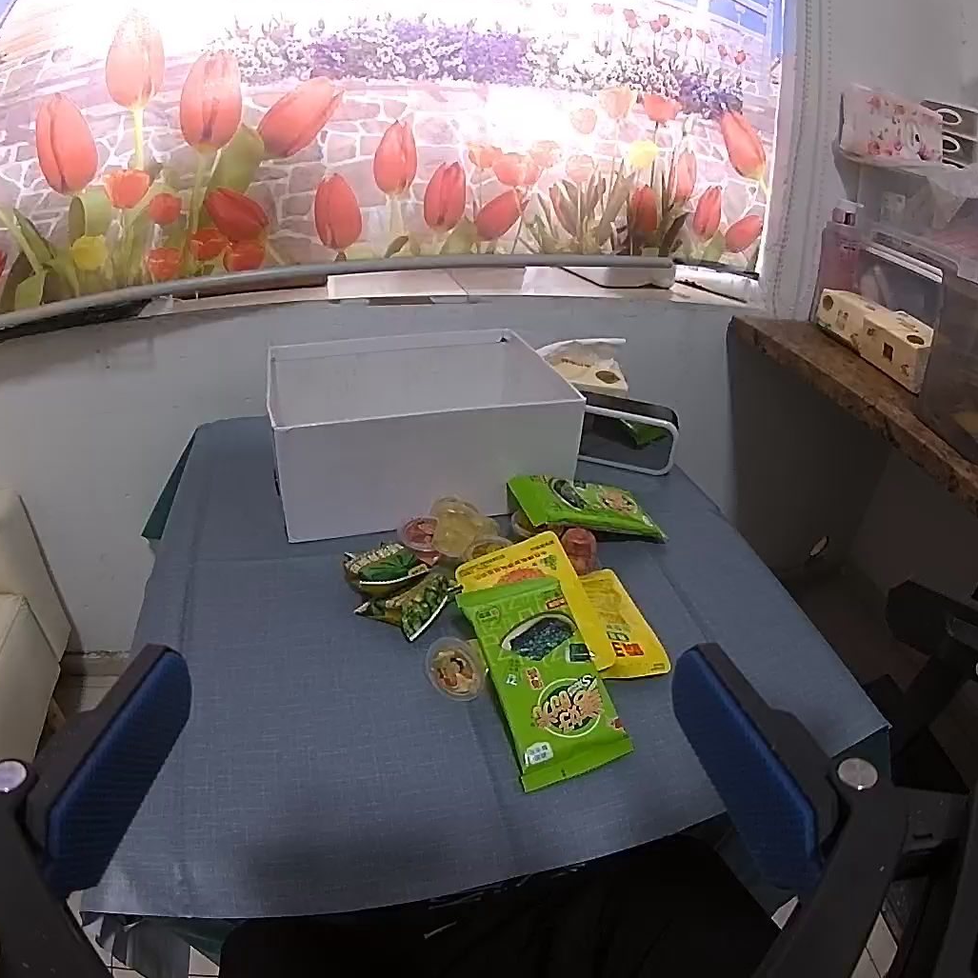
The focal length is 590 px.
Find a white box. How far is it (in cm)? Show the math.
Pixel: (390, 424)
Opposite edges: (274, 445), (583, 410)
Apparent span = √((583 − 274)² + (445 − 410)²) = 311 px
True span ≈ 28.2 cm
Distance = focal length × true span ÷ apparent span = 590 × 28.2 ÷ 311 = 53.5 cm
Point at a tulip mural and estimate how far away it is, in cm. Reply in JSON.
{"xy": [369, 114], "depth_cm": 63.3}
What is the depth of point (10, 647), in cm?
72.6
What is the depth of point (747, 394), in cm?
98.6
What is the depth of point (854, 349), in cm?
77.0
